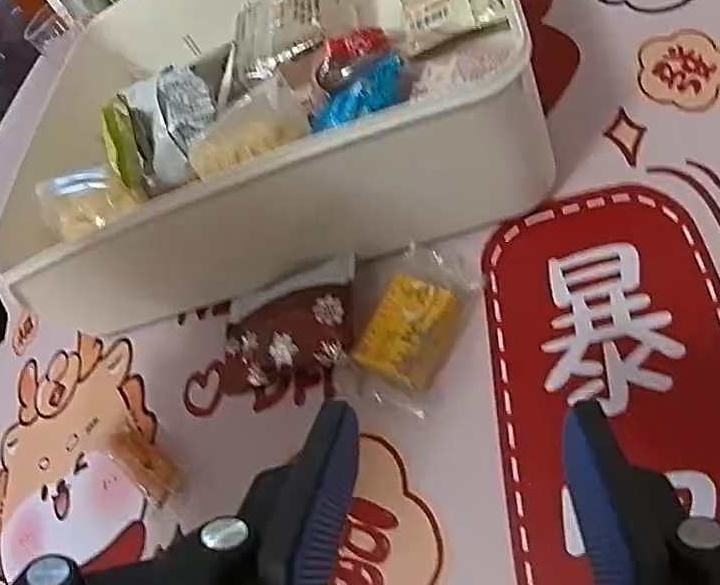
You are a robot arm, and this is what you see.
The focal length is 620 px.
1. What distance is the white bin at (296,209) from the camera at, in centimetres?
Somewhere near 24.7 cm.
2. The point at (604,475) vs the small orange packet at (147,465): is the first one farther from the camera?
Nope
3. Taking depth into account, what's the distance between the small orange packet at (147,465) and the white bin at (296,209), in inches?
That's roughly 5.8 in.
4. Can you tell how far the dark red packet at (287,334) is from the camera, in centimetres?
The camera is 27.2 cm from the dark red packet at (287,334).
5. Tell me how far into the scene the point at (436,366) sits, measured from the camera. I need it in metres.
0.246 m.
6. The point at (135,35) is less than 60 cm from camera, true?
Yep
